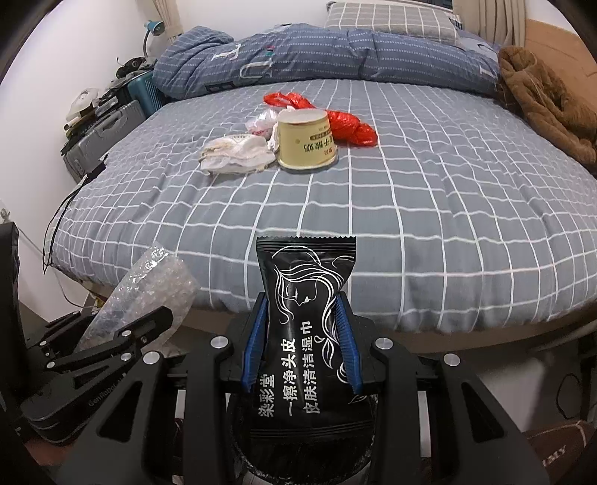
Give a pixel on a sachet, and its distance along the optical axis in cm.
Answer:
(304, 336), 10.3 cm

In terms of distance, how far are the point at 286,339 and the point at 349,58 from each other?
0.91 meters

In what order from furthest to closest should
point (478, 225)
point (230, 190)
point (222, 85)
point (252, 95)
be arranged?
point (222, 85) → point (252, 95) → point (230, 190) → point (478, 225)

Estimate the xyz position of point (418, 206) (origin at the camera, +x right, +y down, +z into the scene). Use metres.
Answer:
(0.124, -0.040, 0.227)

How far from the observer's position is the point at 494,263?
0.18m

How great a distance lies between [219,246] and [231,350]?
0.580 ft

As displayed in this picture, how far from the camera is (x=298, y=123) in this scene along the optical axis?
0.823 feet

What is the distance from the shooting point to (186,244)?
243mm

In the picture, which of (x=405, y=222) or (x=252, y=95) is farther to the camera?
(x=252, y=95)

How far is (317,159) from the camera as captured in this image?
0.928ft

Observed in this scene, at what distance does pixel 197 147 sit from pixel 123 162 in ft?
0.94

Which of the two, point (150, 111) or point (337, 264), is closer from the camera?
point (337, 264)

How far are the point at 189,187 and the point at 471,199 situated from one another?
1.282ft

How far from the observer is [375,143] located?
12.65 inches

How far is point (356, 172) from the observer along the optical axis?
27.7 centimetres

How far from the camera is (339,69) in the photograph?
675mm

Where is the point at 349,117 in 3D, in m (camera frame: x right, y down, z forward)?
(0.069, -0.190, 0.306)

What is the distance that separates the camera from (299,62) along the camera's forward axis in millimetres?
671
